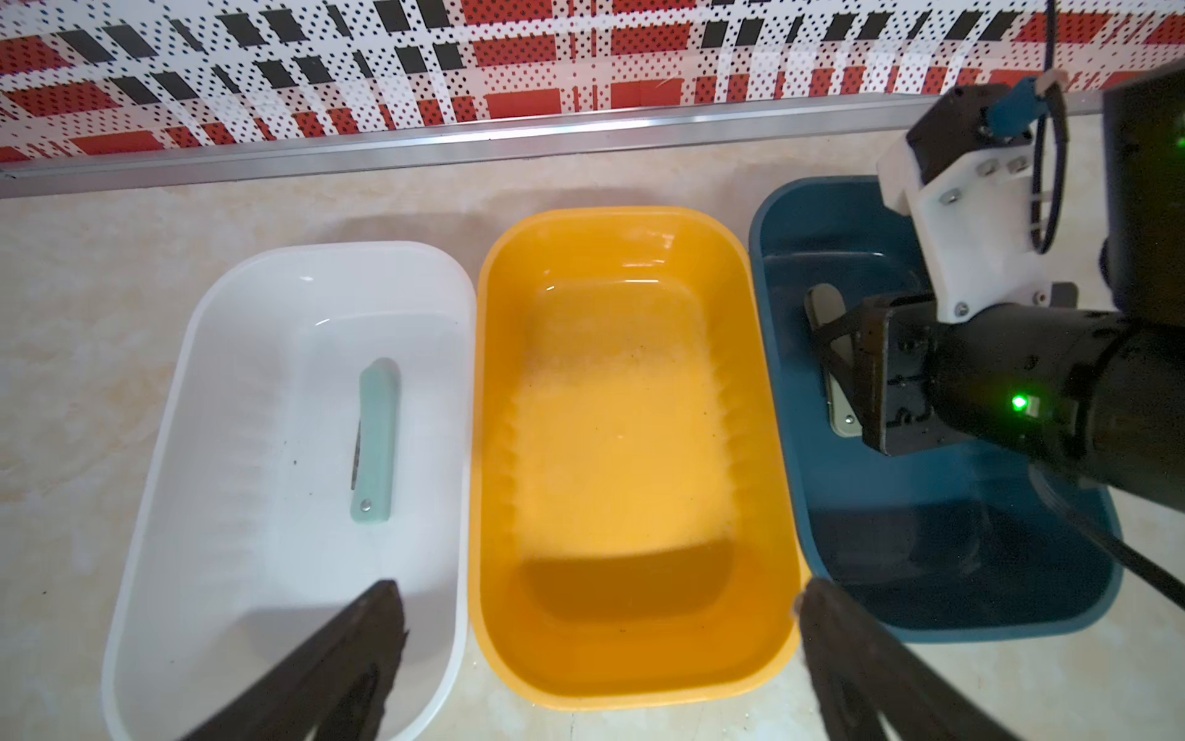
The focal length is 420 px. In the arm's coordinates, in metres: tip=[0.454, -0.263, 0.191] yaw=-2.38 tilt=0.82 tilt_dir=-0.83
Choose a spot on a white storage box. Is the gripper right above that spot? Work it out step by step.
White storage box: pixel (253, 554)
Going straight down, the gripper lands at: (589, 557)
Gap right in the image: about -0.203 m
Gap up in the image: about 0.003 m
Image right, in the arm's axes = (cos(yaw), sin(yaw)) = (cos(-2.38), sin(-2.38)) = (-0.724, -0.690)
Image up, in the arm's axes = (-sin(yaw), cos(yaw)) = (0.690, -0.724)
Move = gap right * image right + gap up * image up = -0.203 * (-0.724, -0.690) + 0.003 * (0.690, -0.724) = (0.149, 0.138) m
New position = tip + move = (0.454, -0.263) + (0.149, 0.138) = (0.603, -0.125) m
Length of the move = sqrt(0.149^2 + 0.138^2) = 0.203 m
Lined up (within 0.02 m)? 0.203 >= 0.02, so no
